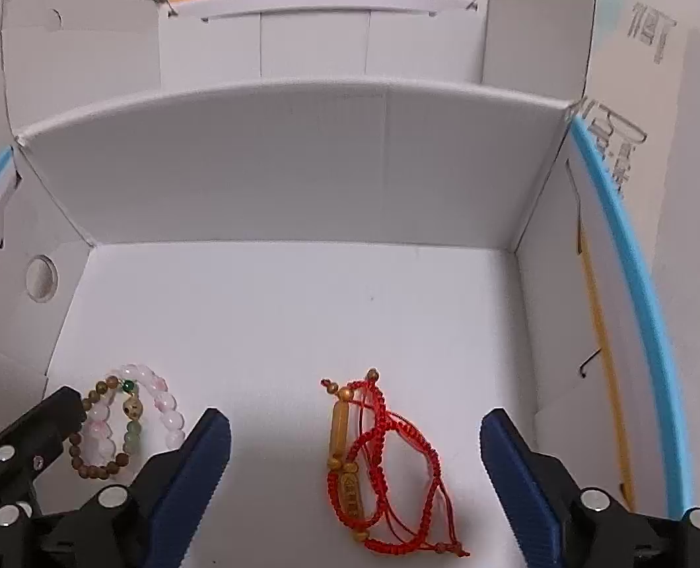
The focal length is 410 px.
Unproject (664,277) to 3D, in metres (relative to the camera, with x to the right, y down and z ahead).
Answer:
(0.249, -0.010, 0.254)

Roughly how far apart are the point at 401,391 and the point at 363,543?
0.086m

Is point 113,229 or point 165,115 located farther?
point 113,229

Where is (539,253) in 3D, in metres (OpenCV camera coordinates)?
(0.109, -0.019, 0.217)

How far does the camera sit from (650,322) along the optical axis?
0.109 meters

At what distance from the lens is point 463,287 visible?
249mm

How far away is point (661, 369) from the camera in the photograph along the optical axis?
10.0cm

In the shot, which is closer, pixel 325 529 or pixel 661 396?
pixel 661 396

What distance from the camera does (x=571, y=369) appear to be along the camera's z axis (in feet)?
0.547

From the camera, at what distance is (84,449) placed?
0.194m

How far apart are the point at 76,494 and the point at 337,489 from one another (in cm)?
16.7

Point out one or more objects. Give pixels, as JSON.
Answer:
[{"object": "red cord bracelets", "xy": [382, 464]}]

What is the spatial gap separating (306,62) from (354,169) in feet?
0.735

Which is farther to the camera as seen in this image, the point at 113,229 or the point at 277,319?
the point at 113,229

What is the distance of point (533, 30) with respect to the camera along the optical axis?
0.218 metres

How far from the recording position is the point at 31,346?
21.4 cm

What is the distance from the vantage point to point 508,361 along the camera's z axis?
0.222 m

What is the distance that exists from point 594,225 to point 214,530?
23.7 cm
